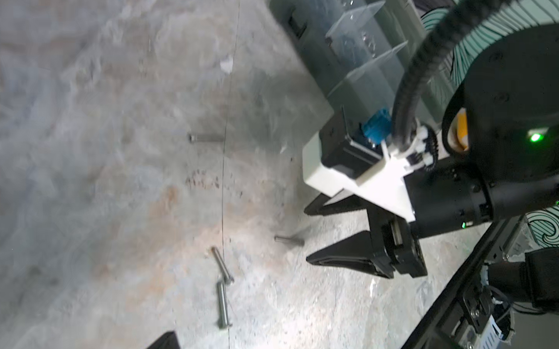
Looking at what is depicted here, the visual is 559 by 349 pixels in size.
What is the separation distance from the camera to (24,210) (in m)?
0.21

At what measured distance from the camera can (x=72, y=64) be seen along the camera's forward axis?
0.25 m

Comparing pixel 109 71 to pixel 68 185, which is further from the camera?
pixel 109 71

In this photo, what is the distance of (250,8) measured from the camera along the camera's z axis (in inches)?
14.72

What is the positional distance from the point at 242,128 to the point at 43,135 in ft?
0.55

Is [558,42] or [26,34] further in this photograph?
[26,34]

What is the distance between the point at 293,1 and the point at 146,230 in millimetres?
323

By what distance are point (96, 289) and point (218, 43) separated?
0.881 ft

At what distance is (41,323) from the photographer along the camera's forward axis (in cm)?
19.1

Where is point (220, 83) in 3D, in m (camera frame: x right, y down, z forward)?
(-0.066, -0.097, 0.315)

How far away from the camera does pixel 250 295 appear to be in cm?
25.5

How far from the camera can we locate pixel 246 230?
274 millimetres

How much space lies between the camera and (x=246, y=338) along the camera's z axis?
0.24 m

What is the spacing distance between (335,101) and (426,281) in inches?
11.49

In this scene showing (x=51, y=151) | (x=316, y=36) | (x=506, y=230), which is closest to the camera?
(x=51, y=151)

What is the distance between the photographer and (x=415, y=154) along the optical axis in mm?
161

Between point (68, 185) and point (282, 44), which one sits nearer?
point (68, 185)

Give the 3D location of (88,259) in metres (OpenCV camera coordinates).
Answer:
(-0.146, 0.062, 0.214)

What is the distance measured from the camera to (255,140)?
0.31 metres

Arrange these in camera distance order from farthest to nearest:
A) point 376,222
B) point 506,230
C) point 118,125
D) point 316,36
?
point 506,230 > point 316,36 > point 118,125 > point 376,222

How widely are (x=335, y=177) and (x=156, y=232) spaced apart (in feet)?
0.56

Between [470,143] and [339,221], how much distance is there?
0.20m

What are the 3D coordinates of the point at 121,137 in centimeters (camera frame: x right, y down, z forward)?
(-14.0, -3.0, 25.2)
